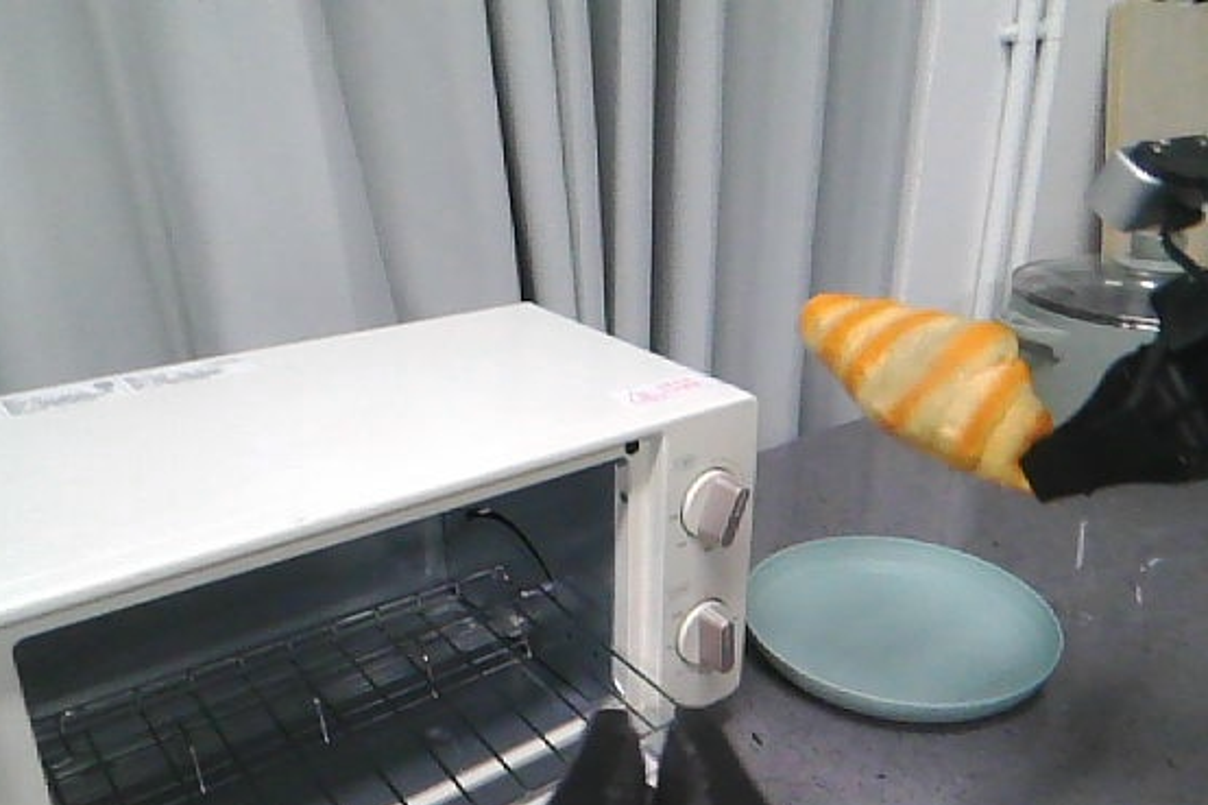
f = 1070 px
<question>check: width of the bread < 0.1 metres?</question>
<answer>Yes</answer>
<question>What depth does the camera see the bread at, in metres? Leave out the unit.</question>
<answer>0.465</answer>
<question>Could you estimate how far the cream-white oven is from the camera, in metres? Leave out the unit.</question>
<answer>0.429</answer>
